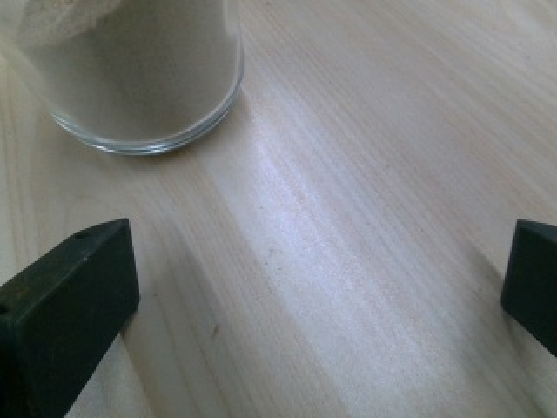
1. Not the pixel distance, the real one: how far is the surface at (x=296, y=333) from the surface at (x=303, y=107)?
roughly 8.6 centimetres
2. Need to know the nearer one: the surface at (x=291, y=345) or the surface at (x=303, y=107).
the surface at (x=291, y=345)
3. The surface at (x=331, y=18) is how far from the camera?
roughly 17.2 centimetres
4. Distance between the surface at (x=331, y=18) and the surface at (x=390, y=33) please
roughly 2.8 centimetres
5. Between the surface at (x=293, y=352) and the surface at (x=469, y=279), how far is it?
roughly 6.0 centimetres
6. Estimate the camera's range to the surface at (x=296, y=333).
roughly 11.1 centimetres
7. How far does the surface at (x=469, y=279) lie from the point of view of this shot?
roughly 11.8 centimetres
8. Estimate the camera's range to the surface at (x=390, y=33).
roughly 16.7 centimetres
